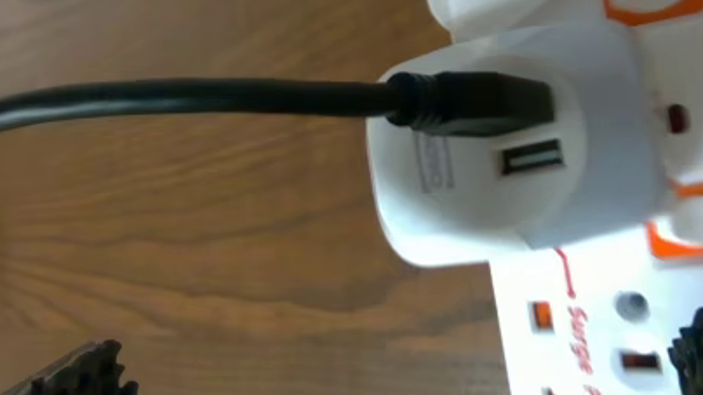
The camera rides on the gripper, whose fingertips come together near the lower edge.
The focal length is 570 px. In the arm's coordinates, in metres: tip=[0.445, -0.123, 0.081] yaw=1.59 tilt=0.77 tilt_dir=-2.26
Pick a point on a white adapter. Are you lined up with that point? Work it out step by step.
White adapter: pixel (535, 188)
Spot straight below the gripper: (527, 313)
Offset right in the image: about 0.016 m
Offset up in the image: about 0.032 m
Image right, in the arm's axes = (cos(yaw), sin(yaw)) = (cos(1.59), sin(1.59)) = (-0.019, 1.000)
Image up, in the arm's axes = (-sin(yaw), cos(yaw)) = (-1.000, -0.019)
Move = offset right * image right + offset up * image up = 0.016 * (-0.019, 1.000) + 0.032 * (-1.000, -0.019) = (-0.032, 0.015) m
Goal = tip + move = (0.445, -0.123) + (-0.032, 0.015) = (0.413, -0.108) m
Distance to move = sqrt((-0.032)^2 + 0.015^2) = 0.035 m
Lined up (within 0.02 m)? 0.035 >= 0.02, so no
